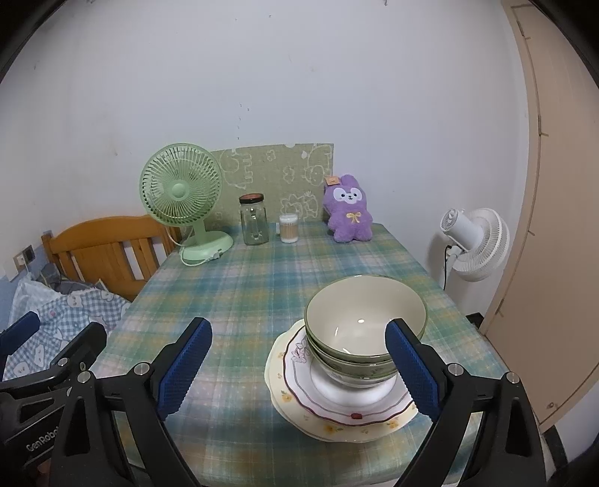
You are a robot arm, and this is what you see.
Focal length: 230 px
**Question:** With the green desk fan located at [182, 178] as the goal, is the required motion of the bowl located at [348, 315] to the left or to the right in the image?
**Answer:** left

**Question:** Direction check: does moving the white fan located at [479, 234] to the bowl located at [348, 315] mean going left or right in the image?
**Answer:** left

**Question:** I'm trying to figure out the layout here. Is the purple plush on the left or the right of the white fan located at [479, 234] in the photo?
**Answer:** left

